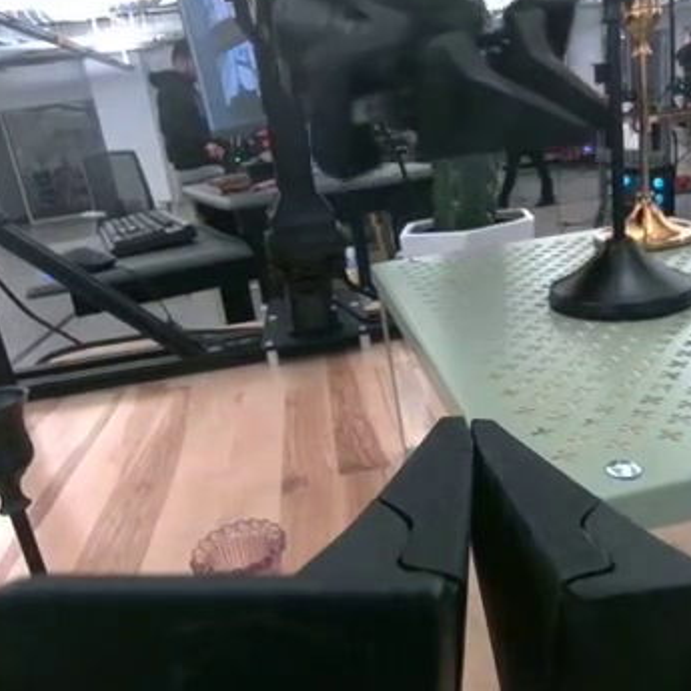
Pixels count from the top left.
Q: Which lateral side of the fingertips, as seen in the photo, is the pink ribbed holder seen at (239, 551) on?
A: left
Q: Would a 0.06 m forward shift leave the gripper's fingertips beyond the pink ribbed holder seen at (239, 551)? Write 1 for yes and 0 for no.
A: 0
